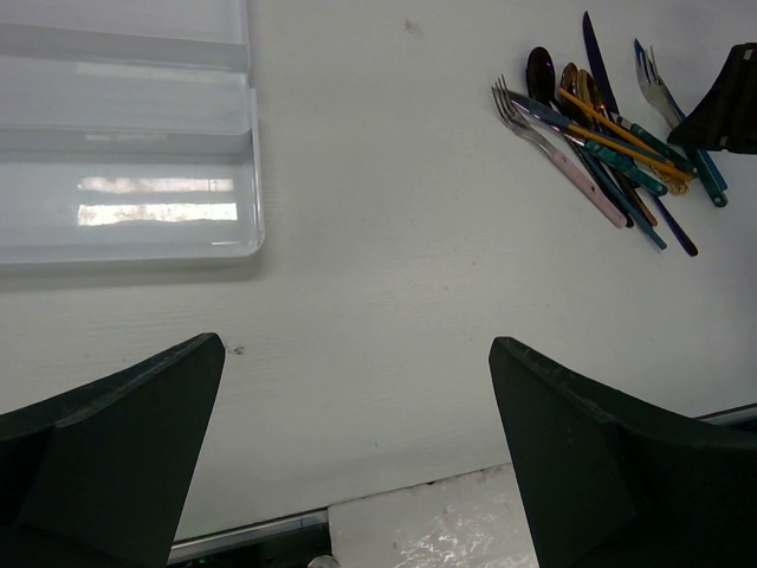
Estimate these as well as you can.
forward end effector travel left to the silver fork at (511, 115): 35.7 cm
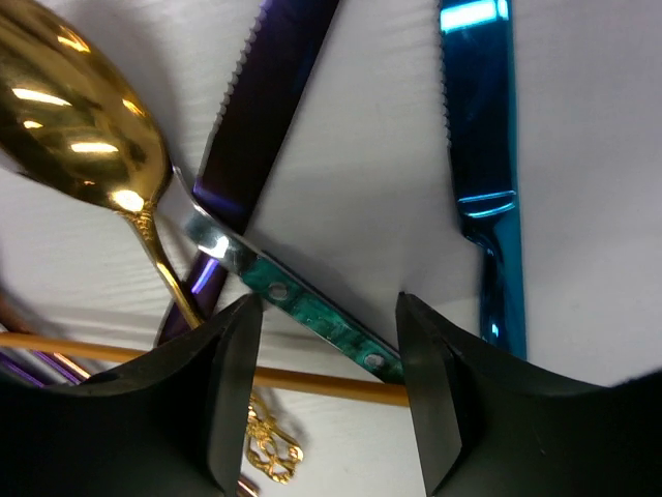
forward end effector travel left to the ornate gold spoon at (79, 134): 0.8 cm
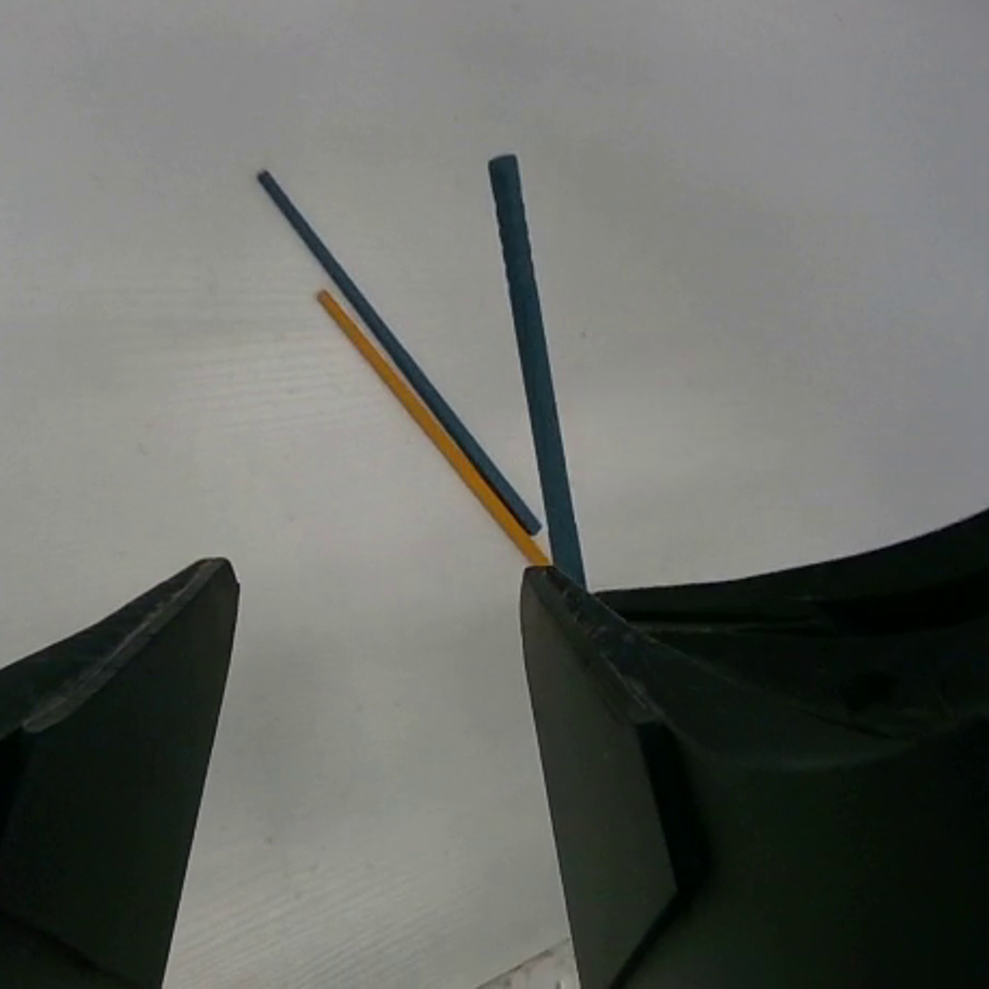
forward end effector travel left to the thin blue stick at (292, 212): 18.7 cm
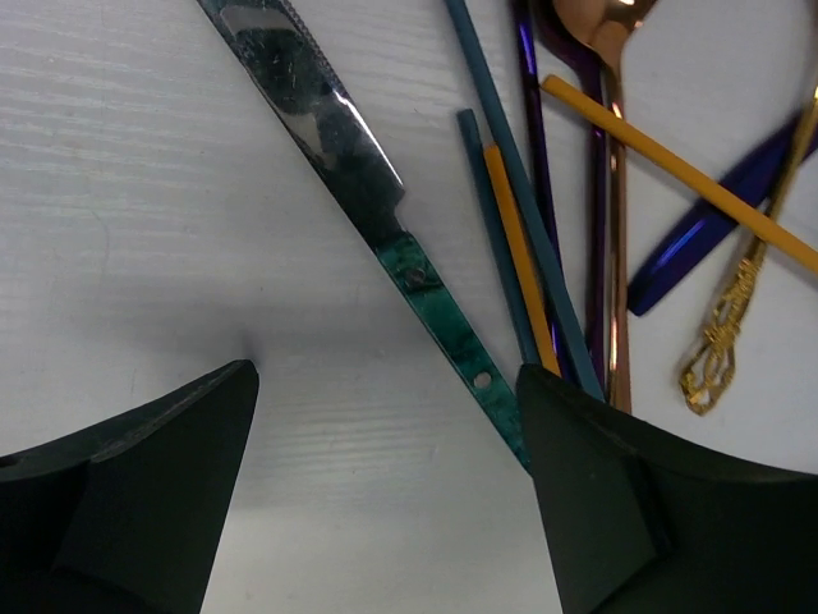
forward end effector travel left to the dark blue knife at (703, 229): 4.3 cm
